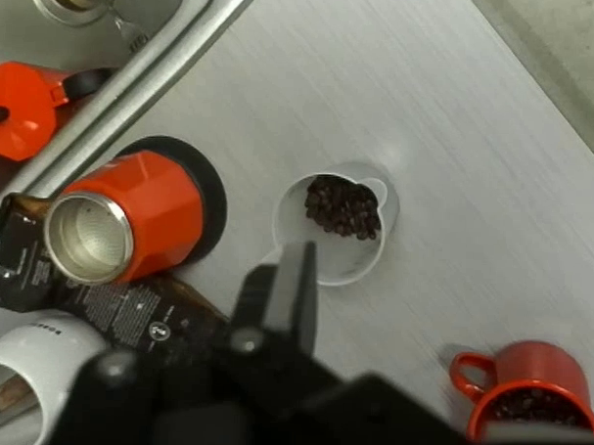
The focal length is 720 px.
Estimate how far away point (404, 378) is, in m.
0.626
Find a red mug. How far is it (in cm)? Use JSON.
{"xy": [530, 366], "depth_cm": 53.8}
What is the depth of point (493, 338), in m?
0.597
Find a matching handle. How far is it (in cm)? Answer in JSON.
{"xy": [478, 361], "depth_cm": 59.3}
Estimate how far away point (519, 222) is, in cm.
57.0
